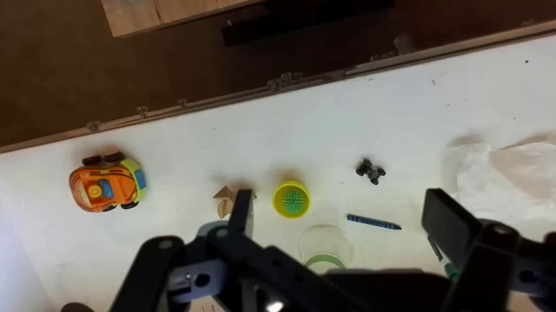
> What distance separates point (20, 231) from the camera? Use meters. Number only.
0.643
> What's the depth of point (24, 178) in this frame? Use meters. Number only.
0.595
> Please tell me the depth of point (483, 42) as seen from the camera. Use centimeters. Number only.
42.1
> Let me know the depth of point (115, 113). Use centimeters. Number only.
138.4
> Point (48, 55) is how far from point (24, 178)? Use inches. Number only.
40.1
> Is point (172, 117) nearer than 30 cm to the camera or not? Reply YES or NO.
NO
